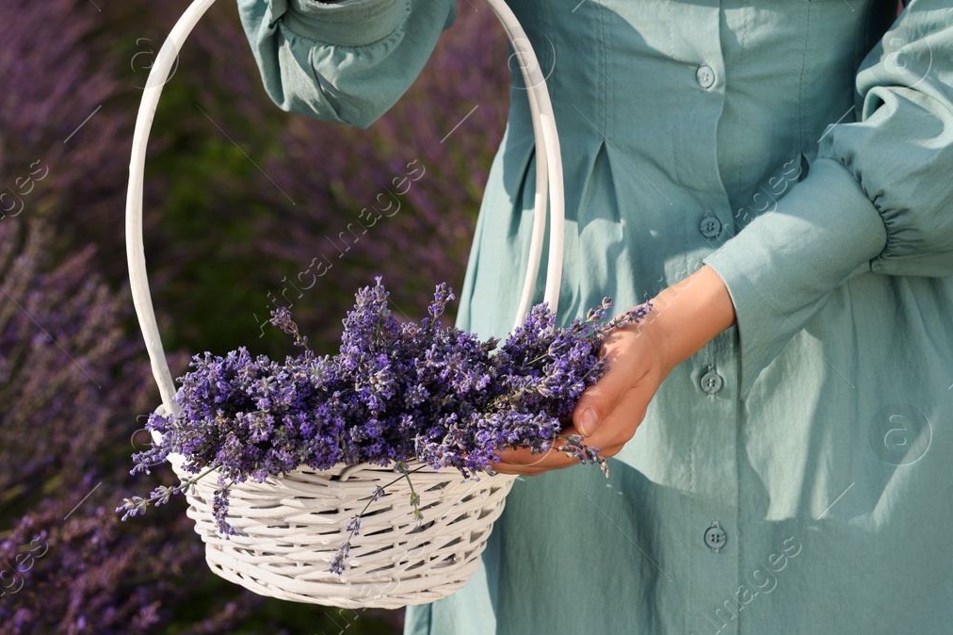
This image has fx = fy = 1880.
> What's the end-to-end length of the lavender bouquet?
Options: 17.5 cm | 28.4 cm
28.4 cm
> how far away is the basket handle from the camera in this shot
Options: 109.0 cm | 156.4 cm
109.0 cm
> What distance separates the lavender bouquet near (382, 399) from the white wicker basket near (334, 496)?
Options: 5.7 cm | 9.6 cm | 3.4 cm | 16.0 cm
5.7 cm
